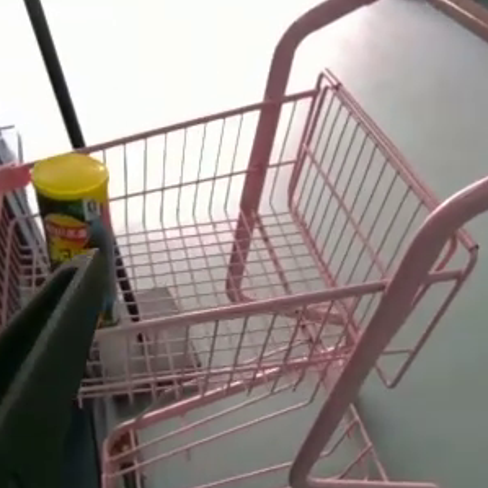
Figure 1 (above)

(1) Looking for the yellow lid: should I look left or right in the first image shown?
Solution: left
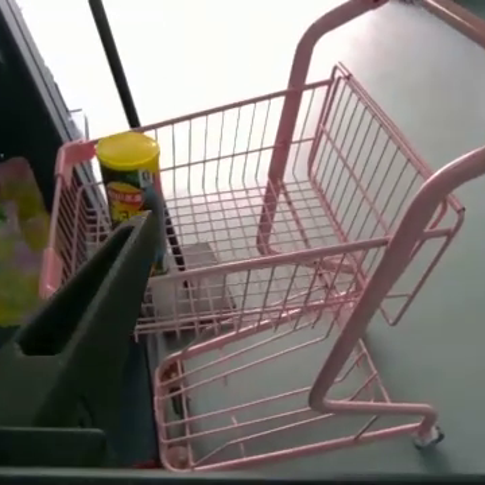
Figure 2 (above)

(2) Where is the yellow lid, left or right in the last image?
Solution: left
